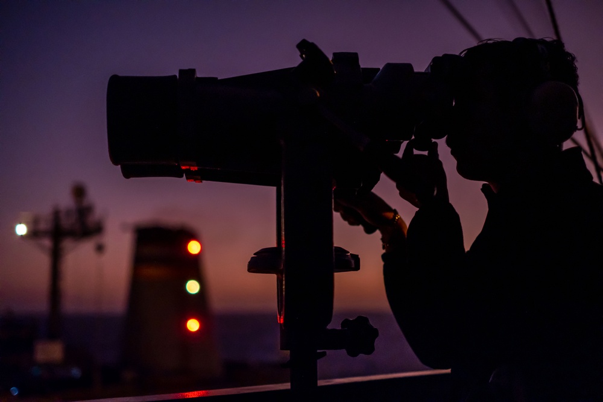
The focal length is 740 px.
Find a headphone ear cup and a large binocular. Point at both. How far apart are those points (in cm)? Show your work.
Headphone ear cup: at (553, 112), depth ≈ 110.9 cm
Large binocular: at (275, 114), depth ≈ 113.8 cm
Difference across the image ≈ 41.7 cm
Depth difference = 113.8 - 110.9 = 2.9 cm
Straight-line distance = √(difference across the image² + depth difference²) = √(41.7² + 2.9²) = 41.8 cm
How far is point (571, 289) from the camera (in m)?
1.106
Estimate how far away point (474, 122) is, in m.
1.198
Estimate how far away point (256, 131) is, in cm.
115.5
